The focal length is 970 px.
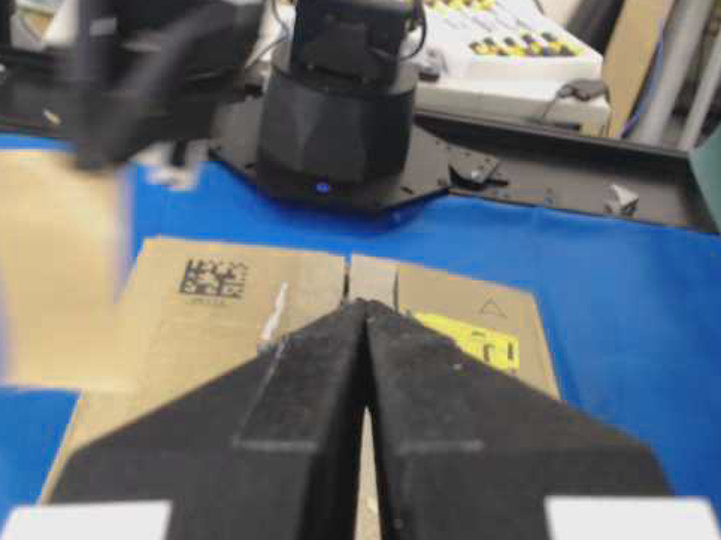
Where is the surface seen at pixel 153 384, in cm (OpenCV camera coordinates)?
(-8.6, 4.8, 40.3)

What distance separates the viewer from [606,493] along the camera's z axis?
0.277 feet

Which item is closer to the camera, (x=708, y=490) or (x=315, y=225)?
(x=708, y=490)

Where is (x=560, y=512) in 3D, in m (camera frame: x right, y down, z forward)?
(0.017, 0.021, 0.082)

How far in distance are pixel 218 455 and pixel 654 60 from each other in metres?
2.819

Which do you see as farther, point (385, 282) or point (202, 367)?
point (385, 282)

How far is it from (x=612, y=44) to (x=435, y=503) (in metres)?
2.781

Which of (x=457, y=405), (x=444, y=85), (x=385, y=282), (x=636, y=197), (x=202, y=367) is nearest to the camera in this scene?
(x=457, y=405)

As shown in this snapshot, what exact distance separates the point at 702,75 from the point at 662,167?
6.838 feet

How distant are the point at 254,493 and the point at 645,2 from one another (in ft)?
8.978

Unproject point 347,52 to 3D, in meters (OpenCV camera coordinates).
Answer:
(-0.010, -0.159, 0.714)

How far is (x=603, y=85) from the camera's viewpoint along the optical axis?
1.243 m

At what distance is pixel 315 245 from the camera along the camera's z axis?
718 mm

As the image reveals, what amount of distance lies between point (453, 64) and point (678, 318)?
1.747 feet

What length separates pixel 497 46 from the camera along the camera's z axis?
3.960 ft

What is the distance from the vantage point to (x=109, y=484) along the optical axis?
8.8cm

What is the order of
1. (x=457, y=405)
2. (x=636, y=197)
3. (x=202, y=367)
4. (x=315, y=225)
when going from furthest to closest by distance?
1. (x=636, y=197)
2. (x=315, y=225)
3. (x=202, y=367)
4. (x=457, y=405)

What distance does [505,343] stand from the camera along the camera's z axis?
0.471 meters

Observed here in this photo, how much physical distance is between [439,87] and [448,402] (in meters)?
1.044

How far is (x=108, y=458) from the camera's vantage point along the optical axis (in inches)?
3.68

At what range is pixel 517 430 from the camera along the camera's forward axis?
9.9 centimetres

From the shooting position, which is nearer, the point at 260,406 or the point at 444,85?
the point at 260,406

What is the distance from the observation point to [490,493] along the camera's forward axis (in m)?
0.085
